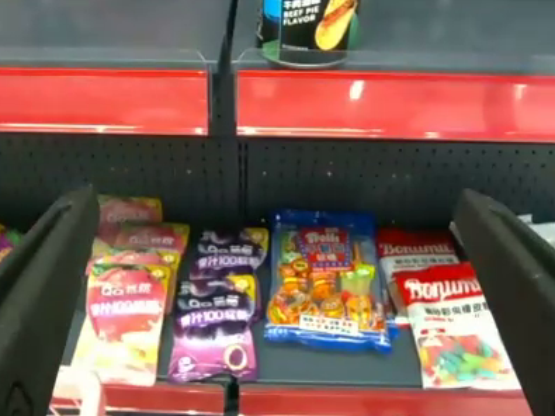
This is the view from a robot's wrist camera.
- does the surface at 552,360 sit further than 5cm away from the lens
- yes
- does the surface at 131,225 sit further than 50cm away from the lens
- yes
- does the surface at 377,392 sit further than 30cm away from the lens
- yes
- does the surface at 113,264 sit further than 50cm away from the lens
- yes
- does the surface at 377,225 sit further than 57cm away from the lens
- yes
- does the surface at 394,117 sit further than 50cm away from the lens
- no
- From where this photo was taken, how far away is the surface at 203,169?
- I'd say 69.3cm.
